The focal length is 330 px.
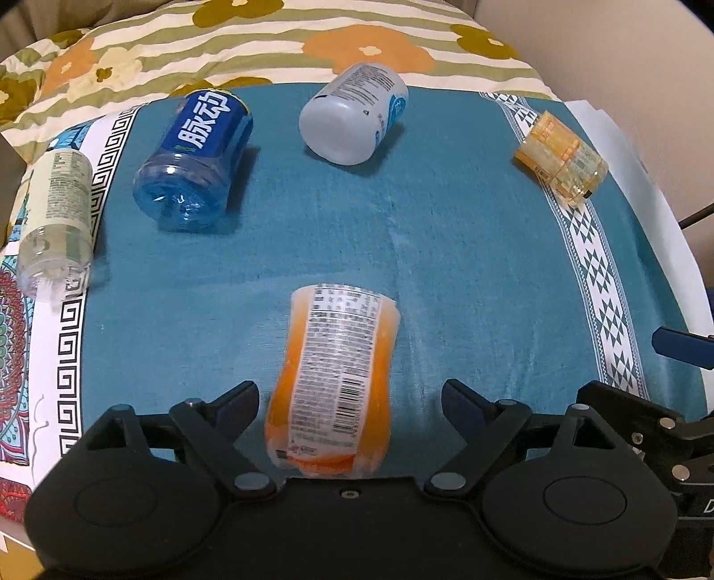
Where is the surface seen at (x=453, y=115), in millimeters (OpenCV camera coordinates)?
(103, -193, 279)

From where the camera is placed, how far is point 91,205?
0.21 metres

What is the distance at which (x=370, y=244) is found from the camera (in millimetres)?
223

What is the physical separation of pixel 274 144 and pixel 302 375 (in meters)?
0.20

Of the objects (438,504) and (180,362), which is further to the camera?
(180,362)

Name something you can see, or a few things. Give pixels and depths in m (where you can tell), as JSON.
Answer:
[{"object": "blue bottle", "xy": [193, 160], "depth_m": 0.164}, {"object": "orange cup", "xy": [332, 379]}, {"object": "smooth white cup", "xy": [352, 114], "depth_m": 0.190}, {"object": "clear yellow cup", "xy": [562, 159]}, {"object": "clear pale cup", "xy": [56, 223]}]

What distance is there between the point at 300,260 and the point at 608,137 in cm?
42.0

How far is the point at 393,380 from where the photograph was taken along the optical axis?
0.648 ft

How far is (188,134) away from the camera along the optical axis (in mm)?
165

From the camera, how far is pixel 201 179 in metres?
0.17

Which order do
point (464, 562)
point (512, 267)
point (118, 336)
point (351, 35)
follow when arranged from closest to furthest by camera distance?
point (464, 562) < point (118, 336) < point (512, 267) < point (351, 35)

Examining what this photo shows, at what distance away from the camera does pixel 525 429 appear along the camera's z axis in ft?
0.27

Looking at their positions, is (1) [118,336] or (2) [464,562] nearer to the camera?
(2) [464,562]

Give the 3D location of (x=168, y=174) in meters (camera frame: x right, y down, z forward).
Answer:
(-0.104, -0.078, 0.160)

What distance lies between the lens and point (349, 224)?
0.23 m

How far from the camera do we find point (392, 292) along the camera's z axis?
21.5 centimetres

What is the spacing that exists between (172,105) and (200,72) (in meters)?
0.43

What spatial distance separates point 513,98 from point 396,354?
376 mm
